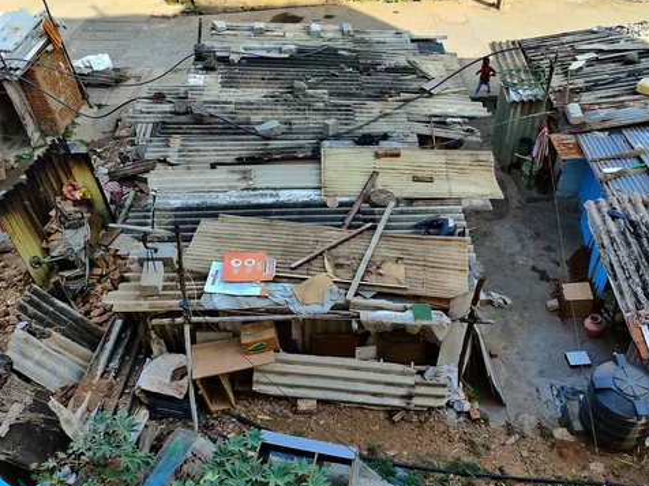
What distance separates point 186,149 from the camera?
33.5ft

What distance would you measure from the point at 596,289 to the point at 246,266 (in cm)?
745

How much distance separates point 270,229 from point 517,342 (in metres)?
5.60

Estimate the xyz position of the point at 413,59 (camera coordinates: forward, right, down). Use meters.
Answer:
(12.66, 2.12, -4.35)

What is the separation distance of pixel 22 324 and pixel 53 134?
899 centimetres

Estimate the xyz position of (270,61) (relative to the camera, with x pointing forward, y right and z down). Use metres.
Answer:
(12.75, -1.26, -4.27)

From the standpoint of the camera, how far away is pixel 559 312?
11.0 m

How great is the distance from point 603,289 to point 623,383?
3.26 metres

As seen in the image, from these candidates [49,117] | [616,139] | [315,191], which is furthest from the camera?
[49,117]

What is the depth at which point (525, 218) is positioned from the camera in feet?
43.6

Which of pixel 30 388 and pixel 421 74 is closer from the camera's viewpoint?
pixel 30 388

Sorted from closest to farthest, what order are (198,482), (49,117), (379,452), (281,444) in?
1. (198,482)
2. (281,444)
3. (379,452)
4. (49,117)

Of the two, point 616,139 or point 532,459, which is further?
point 616,139

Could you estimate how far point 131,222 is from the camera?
903 cm

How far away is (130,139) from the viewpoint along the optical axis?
14.6 metres

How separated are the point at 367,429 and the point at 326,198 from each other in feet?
12.5

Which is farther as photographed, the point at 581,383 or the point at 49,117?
the point at 49,117

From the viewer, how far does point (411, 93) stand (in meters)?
11.5

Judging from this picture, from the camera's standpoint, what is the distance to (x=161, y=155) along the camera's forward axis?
32.8 feet

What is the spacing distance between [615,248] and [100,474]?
28.4 feet

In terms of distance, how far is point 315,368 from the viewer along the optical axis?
805 cm

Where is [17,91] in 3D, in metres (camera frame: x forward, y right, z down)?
(14.85, -8.30, -4.08)

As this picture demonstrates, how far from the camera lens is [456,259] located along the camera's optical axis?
7.91m
